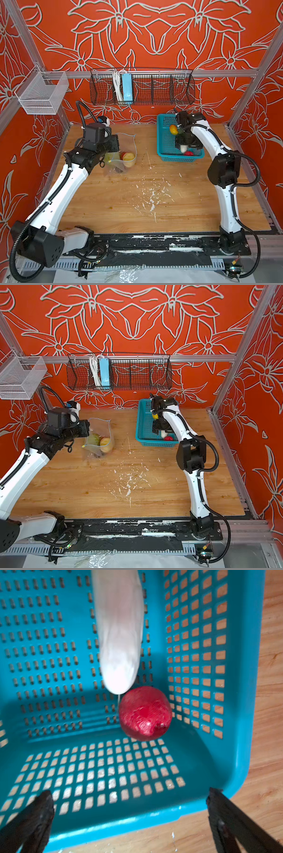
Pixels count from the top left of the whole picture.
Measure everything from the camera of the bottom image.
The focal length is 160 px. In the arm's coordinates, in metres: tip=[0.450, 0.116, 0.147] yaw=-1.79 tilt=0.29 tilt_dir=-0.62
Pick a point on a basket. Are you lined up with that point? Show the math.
Basket: pixel (235, 741)
Going straight down, the gripper lands at: (118, 726)
Gap right in the image ≈ 0.088 m
Gap up in the image ≈ 0.018 m, ignoring height (the point only appears below the landing spot because of the viewpoint)
Image right, in the arm's axes = (cos(yaw), sin(yaw)) = (cos(-1.79), sin(-1.79)) = (-0.217, -0.976)
Image up, in the arm's axes = (-sin(yaw), cos(yaw)) = (0.976, -0.217)
Move = gap right × image right + gap up × image up = 0.088 × (-0.217, -0.976) + 0.018 × (0.976, -0.217) = (-0.002, -0.090) m
Goal = tip + move = (0.450, 0.116) + (-0.002, -0.090) = (0.448, 0.026) m
Length of the move = √((-0.002)² + (-0.090)²) = 0.090 m
Lined up (within 0.02 m)? 0.090 ≥ 0.02, so no
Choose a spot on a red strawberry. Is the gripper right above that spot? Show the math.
Red strawberry: pixel (145, 713)
Going straight down, the gripper lands at: (118, 726)
Gap right in the image ≈ 0.025 m
Gap up in the image ≈ 0.029 m
Image right, in the arm's axes = (cos(yaw), sin(yaw)) = (cos(-1.79), sin(-1.79)) = (-0.217, -0.976)
Image up, in the arm's axes = (-sin(yaw), cos(yaw)) = (0.976, -0.217)
Move = gap right × image right + gap up × image up = 0.025 × (-0.217, -0.976) + 0.029 × (0.976, -0.217) = (0.023, -0.031) m
Goal = tip + move = (0.450, 0.116) + (0.023, -0.031) = (0.473, 0.085) m
Length of the move = √(0.023² + (-0.031)²) = 0.039 m
Lined up (within 0.02 m)? 0.039 ≥ 0.02, so no
